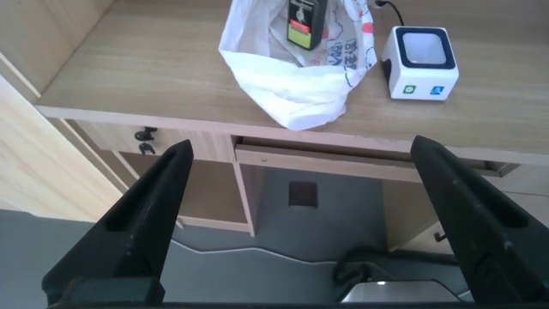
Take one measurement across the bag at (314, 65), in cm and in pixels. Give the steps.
Physical size ≈ 21.1 cm
Edge pixels: (228, 65), (372, 65)
Apparent size = 372 − 228 = 144 px
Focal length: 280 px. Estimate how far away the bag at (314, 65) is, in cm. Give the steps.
Depth = focal length × physical size ÷ apparent size = 280 × 21.1 ÷ 144 = 41.0 cm
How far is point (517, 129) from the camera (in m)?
0.445
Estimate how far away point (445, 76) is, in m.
0.432
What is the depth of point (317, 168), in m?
0.552
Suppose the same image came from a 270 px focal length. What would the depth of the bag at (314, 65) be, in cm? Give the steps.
Depth = focal length × physical size ÷ apparent size = 270 × 21.1 ÷ 144 = 39.6 cm
